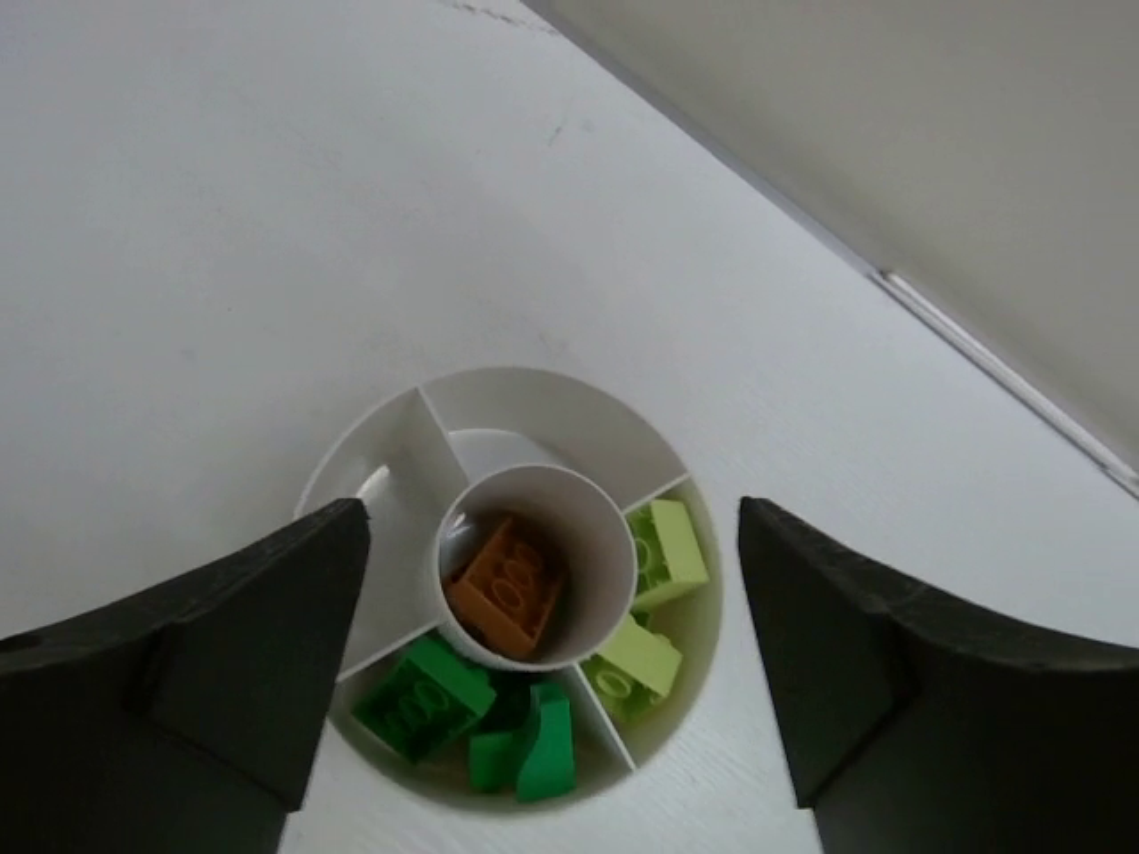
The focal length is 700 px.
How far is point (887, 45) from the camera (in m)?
0.360
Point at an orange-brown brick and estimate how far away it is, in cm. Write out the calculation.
Location: (504, 596)
Edge pixels: (475, 559), (548, 627)
Size in the image = sqrt((548 - 475)**2 + (627 - 559)**2) = 100 px
True size ~ 3.3 cm
Depth = focal length * true size / size in the image = 700 * 3.3 / 100 = 23.1 cm
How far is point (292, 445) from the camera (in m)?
0.312
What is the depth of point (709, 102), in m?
0.451
